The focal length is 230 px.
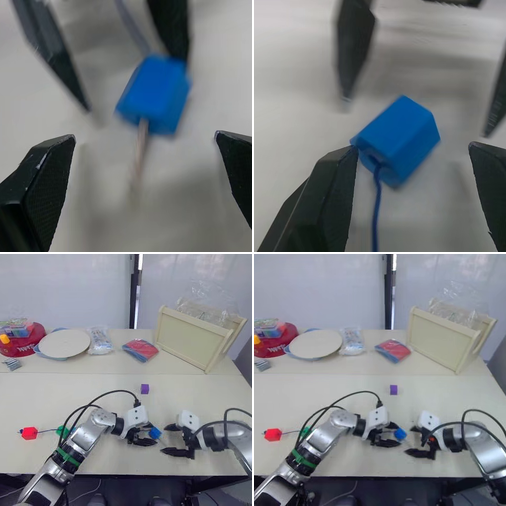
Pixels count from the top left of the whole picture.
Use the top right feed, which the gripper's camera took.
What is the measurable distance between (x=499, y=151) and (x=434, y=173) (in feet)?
0.115

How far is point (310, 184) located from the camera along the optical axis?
6.9 cm

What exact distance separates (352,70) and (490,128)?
7.4 centimetres

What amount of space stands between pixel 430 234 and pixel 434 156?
1.44 inches

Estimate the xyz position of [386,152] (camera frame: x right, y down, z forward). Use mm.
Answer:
(3, 11, 95)

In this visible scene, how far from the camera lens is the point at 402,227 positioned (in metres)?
0.092

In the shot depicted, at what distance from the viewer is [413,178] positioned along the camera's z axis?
0.352ft

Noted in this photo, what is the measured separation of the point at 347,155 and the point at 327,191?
0.020 metres

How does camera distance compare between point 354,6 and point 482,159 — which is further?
point 354,6

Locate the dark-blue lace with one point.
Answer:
(375, 225)

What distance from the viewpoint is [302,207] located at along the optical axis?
6.3 centimetres

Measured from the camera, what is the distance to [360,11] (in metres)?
0.123

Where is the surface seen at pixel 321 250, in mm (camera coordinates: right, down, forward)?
(-15, 33, 61)

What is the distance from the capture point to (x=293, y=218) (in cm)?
6.1

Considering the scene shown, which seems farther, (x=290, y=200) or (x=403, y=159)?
(x=403, y=159)

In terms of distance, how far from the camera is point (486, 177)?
0.264 ft

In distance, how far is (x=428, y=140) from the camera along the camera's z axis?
0.105m

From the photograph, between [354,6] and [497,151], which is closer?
[497,151]
